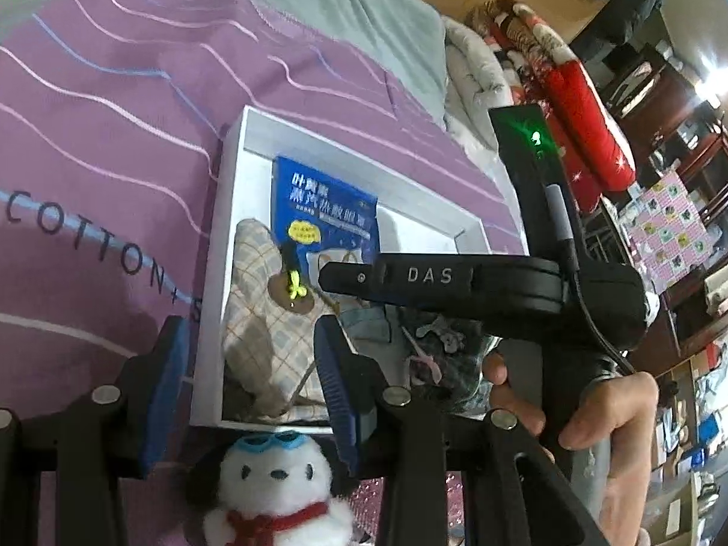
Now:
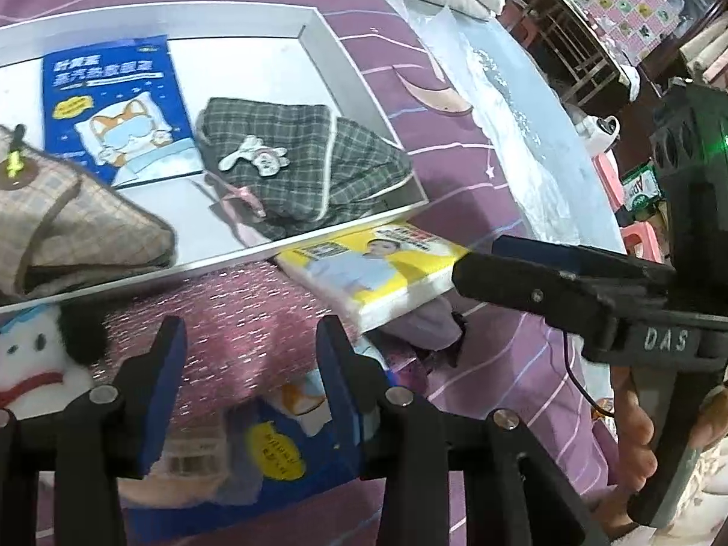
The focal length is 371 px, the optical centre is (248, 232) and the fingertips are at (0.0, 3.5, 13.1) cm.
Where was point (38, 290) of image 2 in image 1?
[284, 415]
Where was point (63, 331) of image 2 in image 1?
[327, 465]
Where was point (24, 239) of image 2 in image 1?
[302, 371]
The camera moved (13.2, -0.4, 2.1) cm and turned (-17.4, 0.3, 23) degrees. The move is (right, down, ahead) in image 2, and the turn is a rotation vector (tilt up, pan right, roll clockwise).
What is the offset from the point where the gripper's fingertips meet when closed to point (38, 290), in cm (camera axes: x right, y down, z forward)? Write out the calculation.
Same point in image 1: (284, 415)
Lens distortion: too large to triangulate
Depth: about 14.3 cm
Right of the camera: about -9.2 cm
Down from the camera: about 2.5 cm
Offset = (right, down, depth) - fingertips = (-9.2, 2.5, 14.3) - (0.0, 3.5, 13.1) = (-9.2, -1.0, 1.2) cm
Between the fingers? no
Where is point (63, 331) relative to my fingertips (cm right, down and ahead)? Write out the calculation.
Same point in image 1: (327, 465)
Lens distortion: too large to triangulate
Depth: about 12.9 cm
Right of the camera: about -7.3 cm
Down from the camera: about 3.9 cm
Offset = (right, down, depth) - fingertips = (-7.3, 3.9, 12.9) - (0.0, 3.5, 13.1) = (-7.3, 0.4, -0.2) cm
Between the fingers? no
